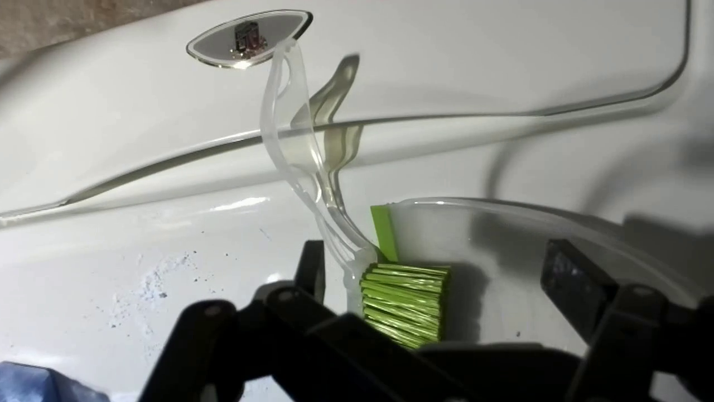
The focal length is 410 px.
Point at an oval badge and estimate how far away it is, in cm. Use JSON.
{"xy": [236, 45], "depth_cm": 28.8}
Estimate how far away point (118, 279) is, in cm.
31.1
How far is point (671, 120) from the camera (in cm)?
22.6
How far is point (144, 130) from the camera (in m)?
0.298
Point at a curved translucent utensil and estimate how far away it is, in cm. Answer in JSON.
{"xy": [286, 120], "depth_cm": 27.3}
